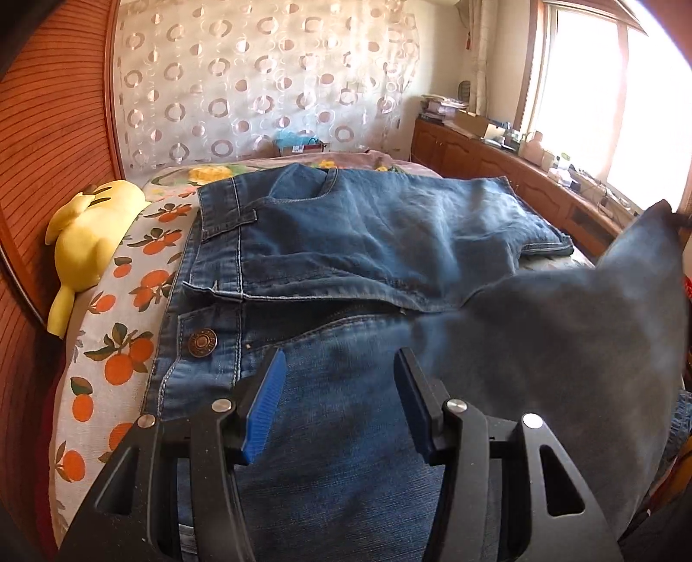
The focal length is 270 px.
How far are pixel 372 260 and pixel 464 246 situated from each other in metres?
0.088

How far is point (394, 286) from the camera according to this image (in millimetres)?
177

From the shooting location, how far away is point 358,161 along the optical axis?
1.229 meters

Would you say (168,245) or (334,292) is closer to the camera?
(334,292)

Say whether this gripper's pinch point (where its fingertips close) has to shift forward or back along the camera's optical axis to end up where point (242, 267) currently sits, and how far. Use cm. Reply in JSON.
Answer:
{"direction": "forward", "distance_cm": 4.8}

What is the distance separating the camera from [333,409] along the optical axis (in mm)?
113

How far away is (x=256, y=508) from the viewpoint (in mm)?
78

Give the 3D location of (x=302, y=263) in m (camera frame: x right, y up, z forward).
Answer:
(-0.026, 0.019, 0.181)

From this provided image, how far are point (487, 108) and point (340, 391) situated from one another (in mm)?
2368

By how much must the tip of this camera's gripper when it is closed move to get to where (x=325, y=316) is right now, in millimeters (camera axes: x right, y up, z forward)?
(-8, 21, 20)

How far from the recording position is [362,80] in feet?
4.961

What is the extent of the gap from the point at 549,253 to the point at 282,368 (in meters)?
0.358

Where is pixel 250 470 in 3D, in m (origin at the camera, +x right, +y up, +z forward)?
(-0.038, -0.077, 0.091)

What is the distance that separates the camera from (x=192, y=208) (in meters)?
0.270

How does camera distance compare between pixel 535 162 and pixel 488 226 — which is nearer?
pixel 488 226

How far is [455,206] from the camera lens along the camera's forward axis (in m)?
0.308

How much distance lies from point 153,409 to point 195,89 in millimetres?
1985

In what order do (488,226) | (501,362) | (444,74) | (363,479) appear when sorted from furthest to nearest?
(444,74) → (488,226) → (501,362) → (363,479)

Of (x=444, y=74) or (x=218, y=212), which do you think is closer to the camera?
(x=218, y=212)

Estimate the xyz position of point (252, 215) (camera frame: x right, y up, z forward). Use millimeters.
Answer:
(-75, 64, 212)

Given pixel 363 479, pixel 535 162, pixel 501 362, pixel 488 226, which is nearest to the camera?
pixel 363 479

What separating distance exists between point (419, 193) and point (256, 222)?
211mm

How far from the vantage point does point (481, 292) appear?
16.8 centimetres

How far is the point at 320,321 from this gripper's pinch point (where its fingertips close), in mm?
28

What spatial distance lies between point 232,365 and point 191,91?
1982 mm

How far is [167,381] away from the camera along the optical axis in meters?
0.116

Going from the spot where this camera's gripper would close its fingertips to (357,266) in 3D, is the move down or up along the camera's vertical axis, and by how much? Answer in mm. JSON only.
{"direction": "up", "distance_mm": 52}
